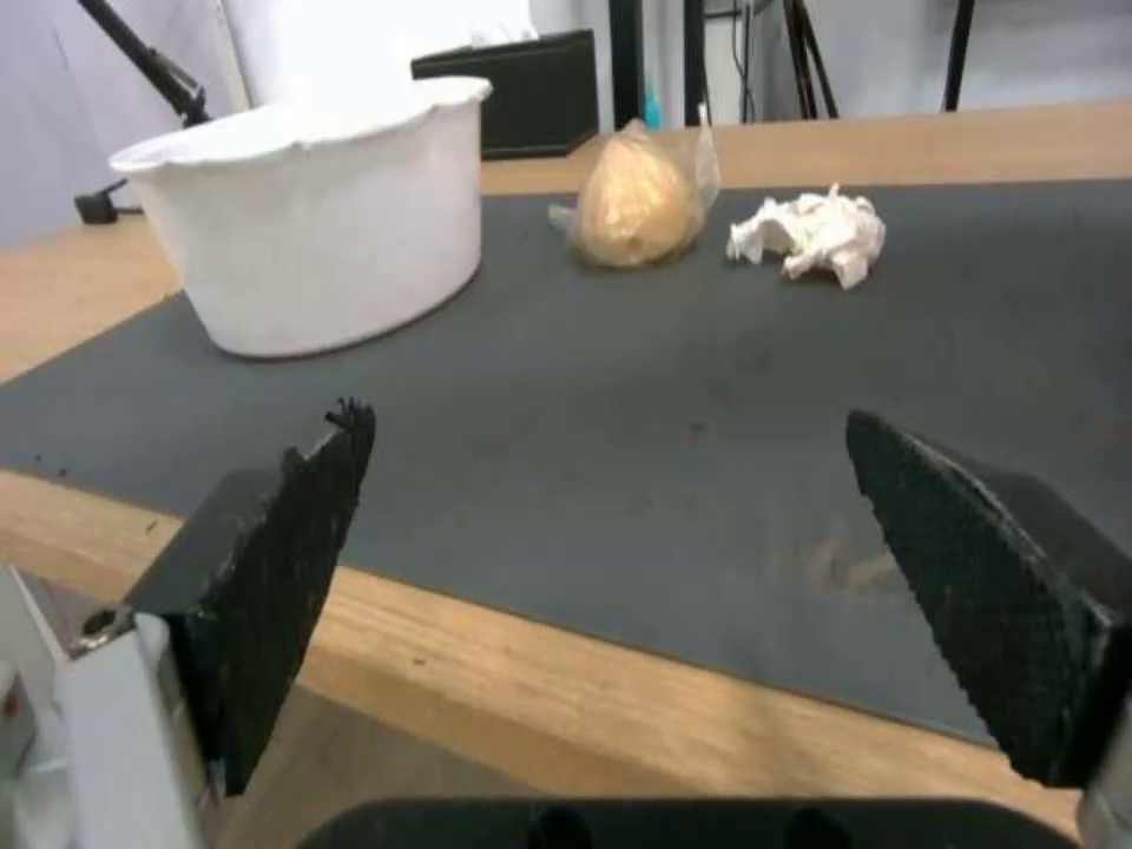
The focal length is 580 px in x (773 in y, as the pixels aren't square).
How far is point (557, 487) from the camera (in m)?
0.24
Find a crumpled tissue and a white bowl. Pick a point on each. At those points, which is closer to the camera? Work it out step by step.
Crumpled tissue: pixel (815, 231), depth ≈ 34.1 cm
White bowl: pixel (318, 224), depth ≈ 30.7 cm
Compare the depths: 30.7 < 34.1
Closer: white bowl
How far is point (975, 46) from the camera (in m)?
2.30
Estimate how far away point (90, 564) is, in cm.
25.2
